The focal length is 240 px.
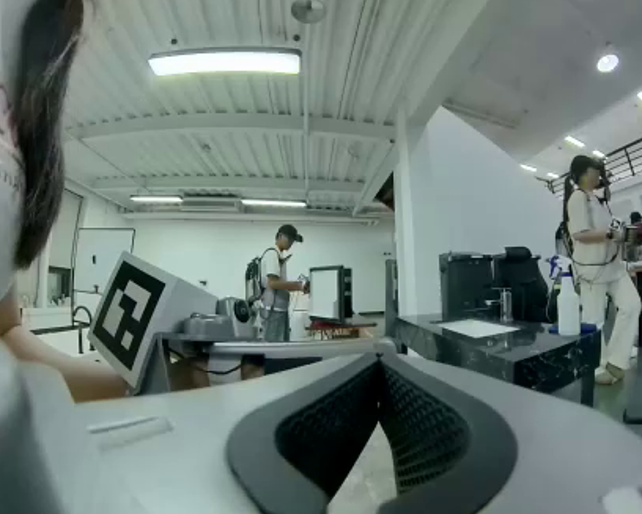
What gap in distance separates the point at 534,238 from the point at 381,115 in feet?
9.555

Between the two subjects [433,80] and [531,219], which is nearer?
[433,80]

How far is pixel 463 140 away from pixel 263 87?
274.5cm

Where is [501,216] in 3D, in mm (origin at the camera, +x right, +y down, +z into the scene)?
(2457, -569, 2631)

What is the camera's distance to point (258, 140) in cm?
295.9

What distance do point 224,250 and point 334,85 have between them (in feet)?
12.804

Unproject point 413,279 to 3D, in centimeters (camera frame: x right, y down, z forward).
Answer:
(74.3, 18.8, 183.5)

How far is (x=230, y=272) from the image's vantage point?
488.3 centimetres

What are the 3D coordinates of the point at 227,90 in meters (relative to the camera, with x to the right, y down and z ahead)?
(-0.988, -1.574, 2.045)

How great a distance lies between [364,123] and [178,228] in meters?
4.402

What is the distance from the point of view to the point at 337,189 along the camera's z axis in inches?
158.85

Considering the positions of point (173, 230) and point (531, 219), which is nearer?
point (531, 219)

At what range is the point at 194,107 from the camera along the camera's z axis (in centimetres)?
228.8

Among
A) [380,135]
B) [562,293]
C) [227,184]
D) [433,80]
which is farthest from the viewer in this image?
[227,184]

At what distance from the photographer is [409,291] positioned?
1.892m

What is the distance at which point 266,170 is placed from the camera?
3812mm

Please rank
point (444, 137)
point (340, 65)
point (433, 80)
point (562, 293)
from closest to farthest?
point (562, 293) → point (433, 80) → point (340, 65) → point (444, 137)

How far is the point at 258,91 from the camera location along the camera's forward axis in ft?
6.798

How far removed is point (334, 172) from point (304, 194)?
87.0 cm

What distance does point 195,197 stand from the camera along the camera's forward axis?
475.0 centimetres

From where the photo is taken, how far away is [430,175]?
1900mm

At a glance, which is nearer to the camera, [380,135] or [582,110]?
[380,135]

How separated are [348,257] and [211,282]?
9.247 ft
